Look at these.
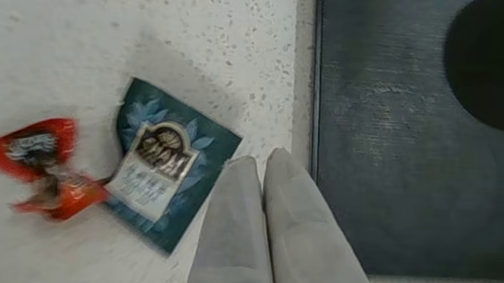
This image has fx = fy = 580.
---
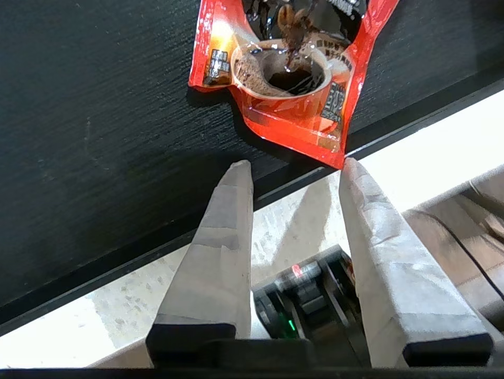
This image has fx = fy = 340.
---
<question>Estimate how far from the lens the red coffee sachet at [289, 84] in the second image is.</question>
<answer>about 12.6 centimetres</answer>
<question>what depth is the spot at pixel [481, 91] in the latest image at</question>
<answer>about 14.7 centimetres</answer>
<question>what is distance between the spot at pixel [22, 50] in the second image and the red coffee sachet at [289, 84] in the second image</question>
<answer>about 8.9 centimetres</answer>
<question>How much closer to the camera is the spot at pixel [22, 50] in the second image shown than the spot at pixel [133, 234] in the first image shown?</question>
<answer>23.6 centimetres</answer>
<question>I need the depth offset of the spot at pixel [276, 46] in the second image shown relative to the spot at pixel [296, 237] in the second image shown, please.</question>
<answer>about -3.7 centimetres</answer>
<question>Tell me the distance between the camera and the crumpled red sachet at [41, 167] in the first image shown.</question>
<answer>about 34.3 centimetres</answer>
